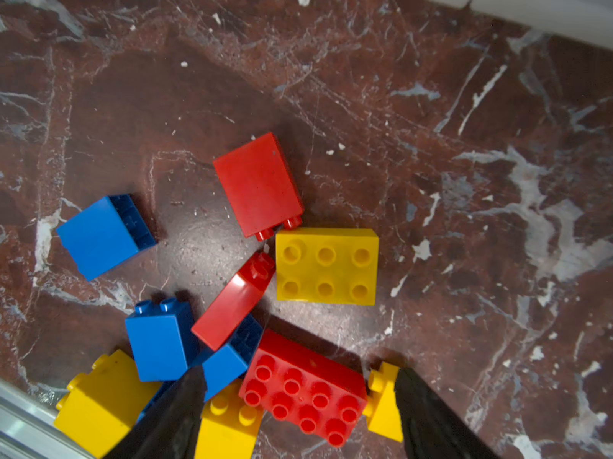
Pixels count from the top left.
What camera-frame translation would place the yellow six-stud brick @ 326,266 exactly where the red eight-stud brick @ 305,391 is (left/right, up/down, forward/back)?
Left: 1.0 cm / down: 6.5 cm / forward: 1.5 cm

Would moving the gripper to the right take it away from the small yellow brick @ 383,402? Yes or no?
No

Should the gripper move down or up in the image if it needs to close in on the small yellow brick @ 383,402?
Down

